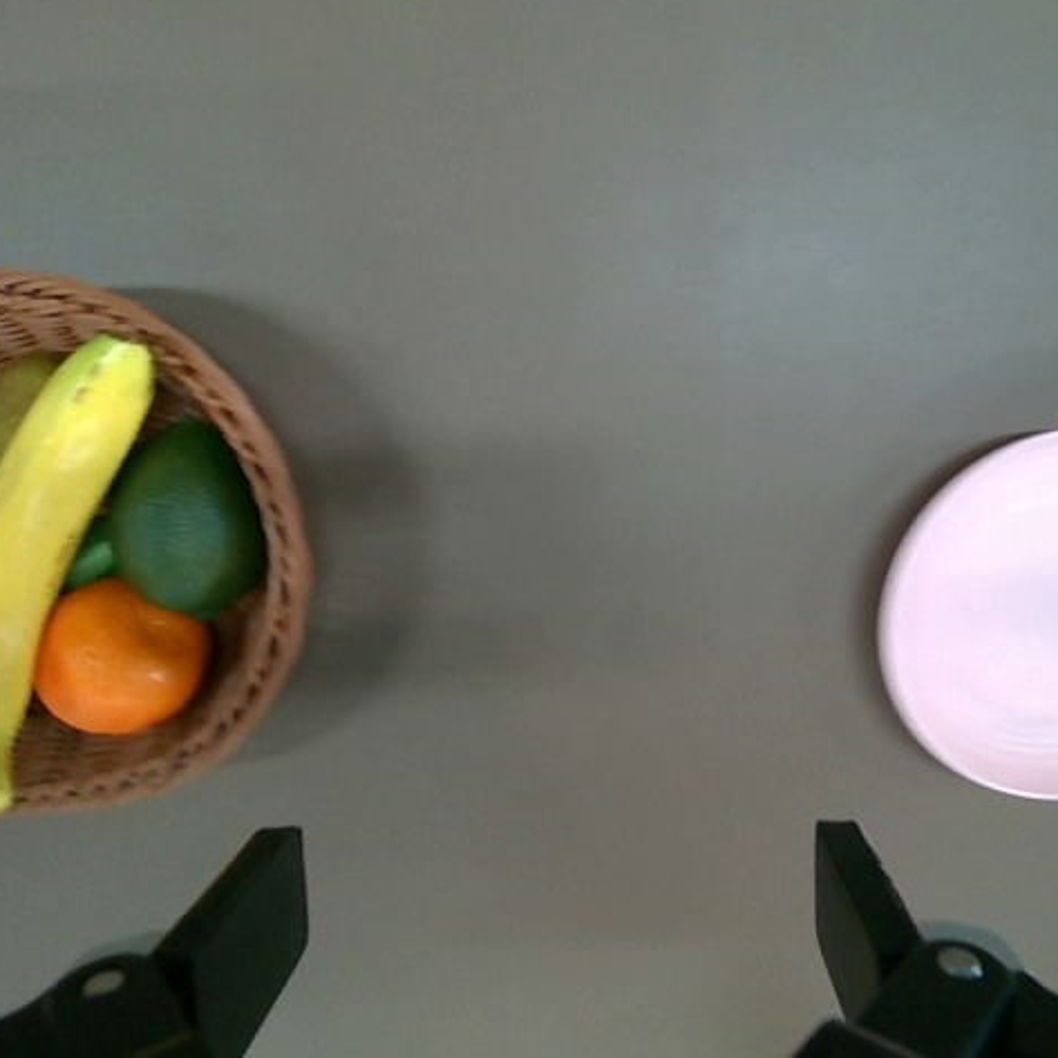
(1) Give me the width of the orange fruit seen at column 124, row 660, please.
(A) 28 cm
(B) 7 cm
(C) 3 cm
(D) 14 cm
Solution: (B)
(2) Set the gripper width for the green round fruit seen at column 189, row 537: how wide is it?
(A) 12 cm
(B) 6 cm
(C) 3 cm
Solution: (B)
(3) Estimate the real-world distance between the green round fruit seen at column 189, row 537 and the banana seen at column 39, row 504.
(A) 2 cm
(B) 1 cm
(C) 6 cm
(D) 4 cm
Solution: (C)
